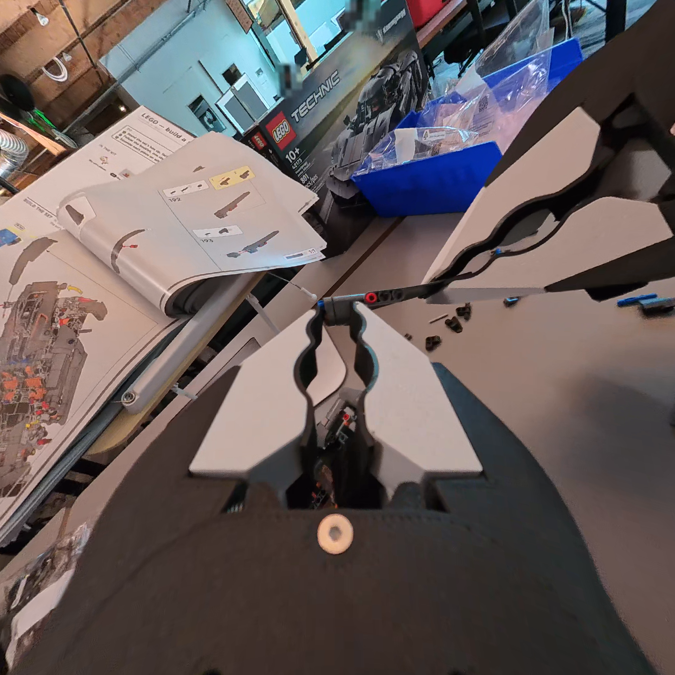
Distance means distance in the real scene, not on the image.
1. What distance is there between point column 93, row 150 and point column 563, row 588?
It comes to 57.6 centimeters.
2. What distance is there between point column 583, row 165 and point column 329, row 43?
It comes to 544.3 centimeters.
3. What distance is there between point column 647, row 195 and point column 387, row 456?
It comes to 15.4 centimeters.
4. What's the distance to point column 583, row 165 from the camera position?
Somewhere near 11.5 centimeters.
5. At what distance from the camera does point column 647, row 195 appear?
About 11.8 centimeters from the camera.
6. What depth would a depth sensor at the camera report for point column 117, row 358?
Close to 27.5 centimeters.
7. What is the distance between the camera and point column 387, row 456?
Estimated at 6.7 centimeters.
